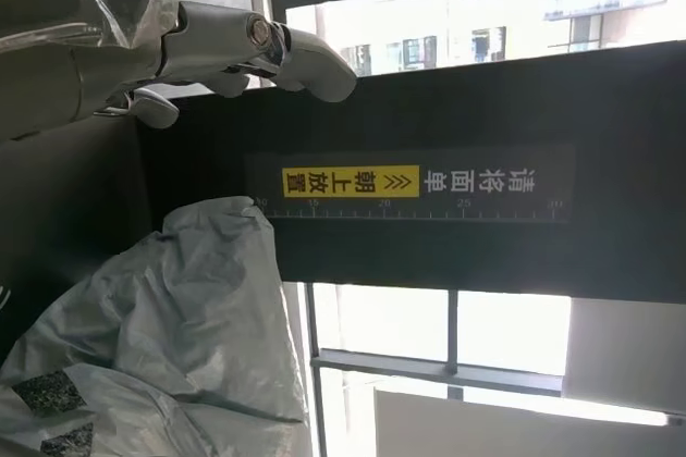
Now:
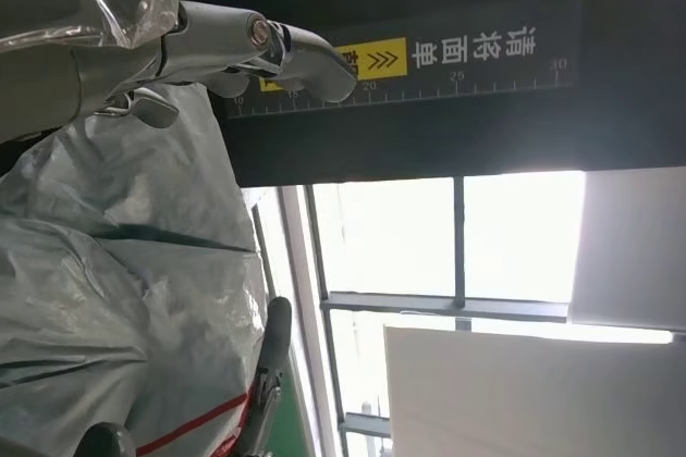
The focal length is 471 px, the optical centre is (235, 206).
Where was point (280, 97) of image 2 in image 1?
[301, 203]
